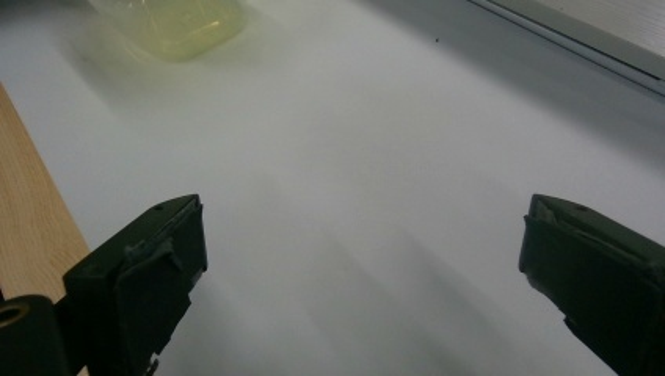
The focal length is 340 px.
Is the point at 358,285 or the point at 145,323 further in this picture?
the point at 358,285

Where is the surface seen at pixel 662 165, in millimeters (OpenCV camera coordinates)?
(143, -10, 145)

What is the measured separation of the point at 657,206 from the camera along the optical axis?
13.7 centimetres

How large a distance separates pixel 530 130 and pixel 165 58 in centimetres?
20.2

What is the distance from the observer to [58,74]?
0.198 m

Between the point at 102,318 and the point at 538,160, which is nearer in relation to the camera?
the point at 102,318

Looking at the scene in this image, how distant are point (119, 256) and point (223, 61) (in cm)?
16.0

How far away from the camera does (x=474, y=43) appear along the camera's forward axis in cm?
18.8

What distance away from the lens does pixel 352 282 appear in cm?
13.2

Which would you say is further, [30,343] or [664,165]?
[664,165]

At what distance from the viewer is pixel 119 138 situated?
17.4 centimetres

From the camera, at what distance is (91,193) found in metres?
0.159

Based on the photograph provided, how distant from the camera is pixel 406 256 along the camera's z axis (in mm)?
135

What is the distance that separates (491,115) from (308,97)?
0.301ft

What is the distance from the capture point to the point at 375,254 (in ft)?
0.447

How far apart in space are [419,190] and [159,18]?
0.646 ft

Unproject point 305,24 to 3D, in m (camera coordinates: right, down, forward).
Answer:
(-0.016, -0.100, 0.207)

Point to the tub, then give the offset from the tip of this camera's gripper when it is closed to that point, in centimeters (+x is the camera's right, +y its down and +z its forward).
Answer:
(176, 24), offset (-10.7, -11.2, 10.1)
